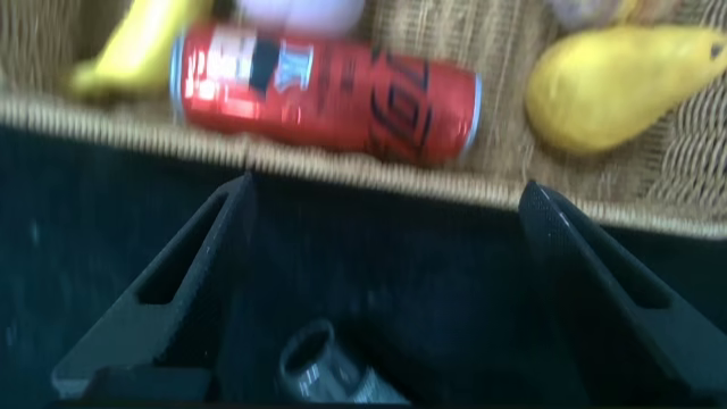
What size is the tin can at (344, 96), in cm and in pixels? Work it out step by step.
Physical size ≈ 15.0 cm
Opposite edges: (170, 68), (478, 118)
Size in the image = √((478 - 170)² + (118 - 68)²) = 312 px
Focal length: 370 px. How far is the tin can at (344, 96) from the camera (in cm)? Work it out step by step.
Distance from the camera = focal length × physical size / size in the image = 370 × 15.0 / 312 = 17.8 cm
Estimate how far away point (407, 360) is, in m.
0.258
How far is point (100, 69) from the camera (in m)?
0.198
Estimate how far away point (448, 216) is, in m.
0.248
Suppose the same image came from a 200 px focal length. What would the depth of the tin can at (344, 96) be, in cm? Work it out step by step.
Distance from the camera = focal length × physical size / size in the image = 200 × 15.0 / 312 = 9.6 cm
